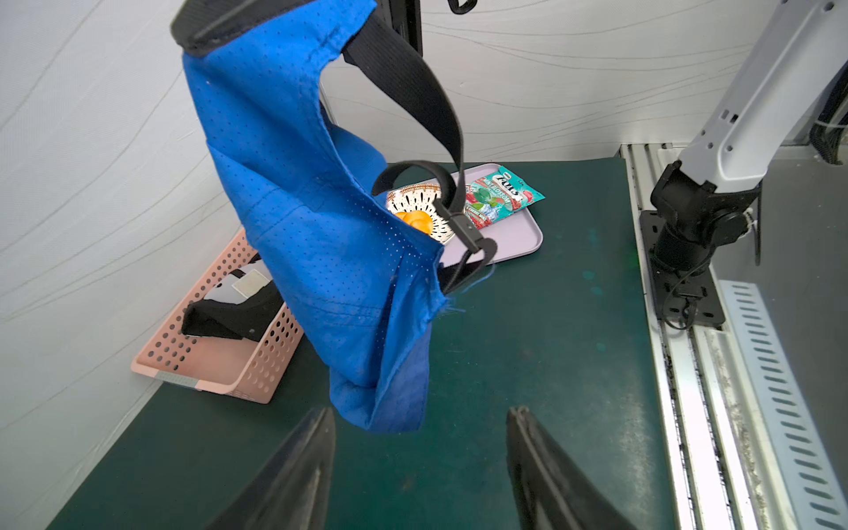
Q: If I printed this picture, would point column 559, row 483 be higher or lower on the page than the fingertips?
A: Point column 559, row 483 is lower in the picture.
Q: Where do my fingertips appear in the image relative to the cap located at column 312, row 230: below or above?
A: In the image, the fingertips are below the cap located at column 312, row 230.
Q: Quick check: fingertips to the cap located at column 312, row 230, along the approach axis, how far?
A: 7.5 cm along the approach axis.
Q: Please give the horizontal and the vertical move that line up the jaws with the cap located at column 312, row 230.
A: Shift it 5.3 cm left and 3.2 cm up.
